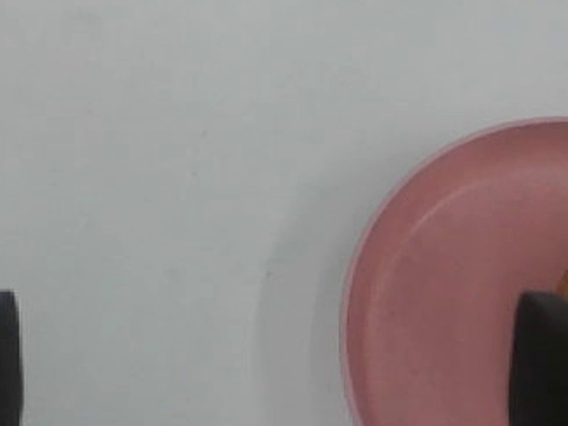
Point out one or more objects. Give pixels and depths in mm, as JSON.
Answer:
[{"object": "pink plate", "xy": [452, 317], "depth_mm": 358}]

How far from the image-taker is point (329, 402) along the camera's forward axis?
0.352 meters

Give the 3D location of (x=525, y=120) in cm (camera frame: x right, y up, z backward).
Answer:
(10.5, 4.0, -37.9)

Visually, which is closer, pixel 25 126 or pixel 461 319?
pixel 461 319

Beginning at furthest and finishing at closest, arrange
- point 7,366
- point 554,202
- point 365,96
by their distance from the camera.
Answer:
point 365,96, point 554,202, point 7,366

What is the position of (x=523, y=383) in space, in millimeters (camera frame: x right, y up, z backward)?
(32, -23, -120)

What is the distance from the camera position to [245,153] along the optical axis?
409 millimetres

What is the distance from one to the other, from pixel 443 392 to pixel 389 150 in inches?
4.69

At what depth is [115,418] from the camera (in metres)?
0.349

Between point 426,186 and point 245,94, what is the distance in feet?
0.356

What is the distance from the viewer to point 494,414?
34.1cm

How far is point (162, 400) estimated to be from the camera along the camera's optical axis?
352 millimetres

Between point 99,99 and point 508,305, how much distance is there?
0.214 metres

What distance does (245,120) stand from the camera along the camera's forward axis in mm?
419

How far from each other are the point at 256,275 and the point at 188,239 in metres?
0.035

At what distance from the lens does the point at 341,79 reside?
0.433 metres

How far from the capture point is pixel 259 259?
38.2cm

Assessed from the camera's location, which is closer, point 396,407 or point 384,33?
point 396,407
